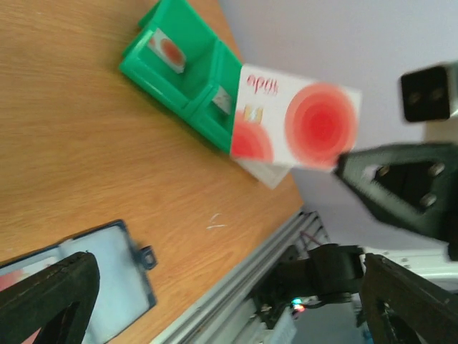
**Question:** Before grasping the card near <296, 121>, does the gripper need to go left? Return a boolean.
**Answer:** false

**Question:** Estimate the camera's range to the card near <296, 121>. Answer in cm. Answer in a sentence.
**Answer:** The picture puts the card near <296, 121> at a depth of 17.2 cm.

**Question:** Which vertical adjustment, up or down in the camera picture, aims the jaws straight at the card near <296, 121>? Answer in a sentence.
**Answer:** For pointing at the card near <296, 121>, the required shift in the wrist image is up.

